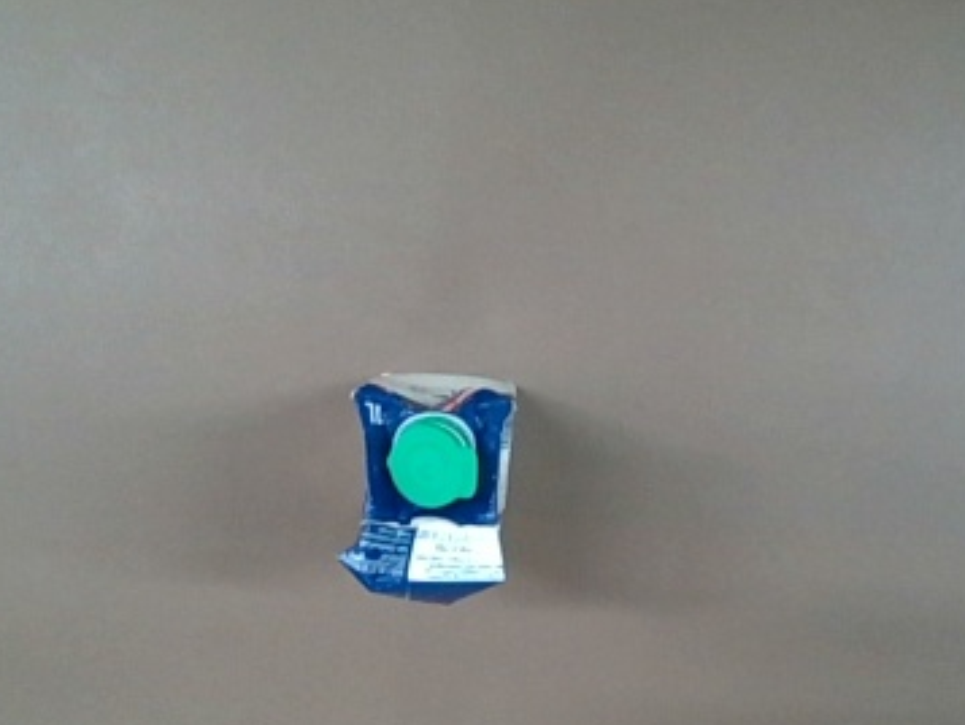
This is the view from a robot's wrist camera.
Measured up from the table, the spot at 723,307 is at 0.000 meters.
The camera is 0.576 meters above the table.
